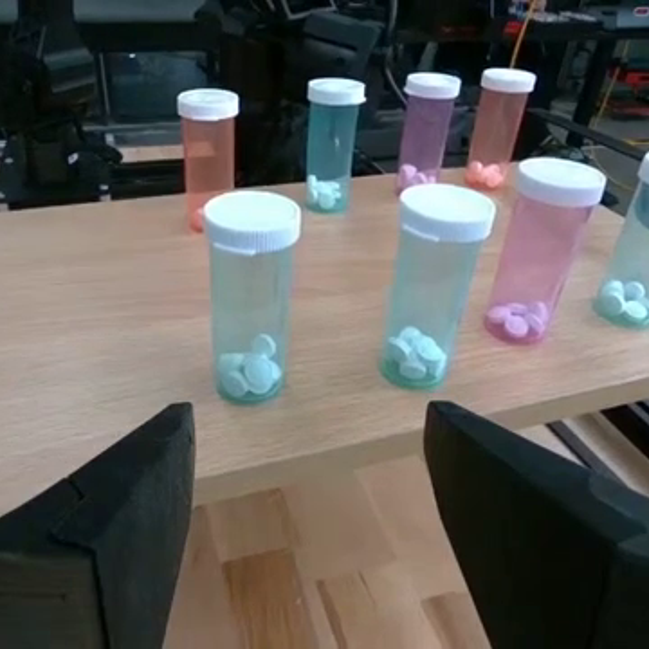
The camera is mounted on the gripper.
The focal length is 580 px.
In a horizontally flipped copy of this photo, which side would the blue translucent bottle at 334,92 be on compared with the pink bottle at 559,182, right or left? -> right
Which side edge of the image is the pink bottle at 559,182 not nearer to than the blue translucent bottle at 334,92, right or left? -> left
